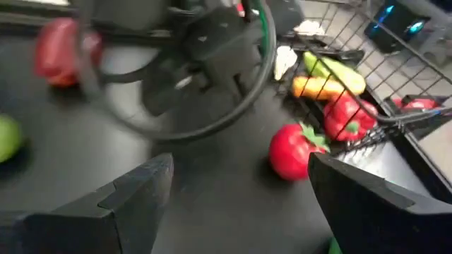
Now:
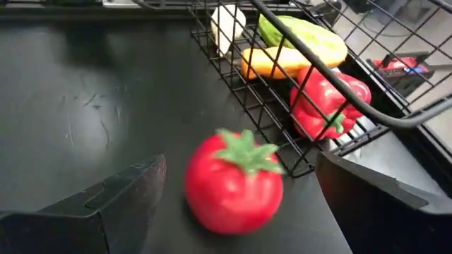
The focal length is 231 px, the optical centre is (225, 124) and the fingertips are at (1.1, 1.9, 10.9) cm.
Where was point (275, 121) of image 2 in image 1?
[314, 125]
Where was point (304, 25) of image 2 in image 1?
[336, 66]
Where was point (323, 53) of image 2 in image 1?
[349, 85]
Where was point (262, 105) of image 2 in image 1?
[307, 114]
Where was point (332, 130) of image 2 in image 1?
[351, 134]
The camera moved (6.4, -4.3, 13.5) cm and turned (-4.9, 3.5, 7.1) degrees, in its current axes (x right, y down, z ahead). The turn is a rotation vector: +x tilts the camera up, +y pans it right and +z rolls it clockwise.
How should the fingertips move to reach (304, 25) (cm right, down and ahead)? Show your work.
Same point in image 1: (336, 66)
Lens distortion: small
With the camera's turn undone = (336, 66) rotated by (4.9, -3.5, -7.1) degrees = (313, 34)
Disparity in x = 313 - 304 = 9 px, too small to triangulate
Depth by eye: about 28.8 cm
Right of the camera: about 9.9 cm
Down from the camera: about -12.5 cm
Offset = (right, down, depth) - fingertips = (9.9, -12.5, 28.8) - (1.1, 1.9, 10.9) = (8.8, -14.4, 17.9) cm
Between the fingers? no
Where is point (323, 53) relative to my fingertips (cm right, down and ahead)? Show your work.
Same point in image 1: (349, 85)
Lens distortion: small
With the camera's turn undone = (349, 85) rotated by (4.9, -3.5, -7.1) degrees = (327, 52)
Disparity in x = 327 - 323 = 4 px, too small to triangulate
Depth by eye: about 26.8 cm
Right of the camera: about 11.5 cm
Down from the camera: about -8.4 cm
Offset = (right, down, depth) - fingertips = (11.5, -8.4, 26.8) - (1.1, 1.9, 10.9) = (10.4, -10.3, 15.9) cm
Between the fingers? no
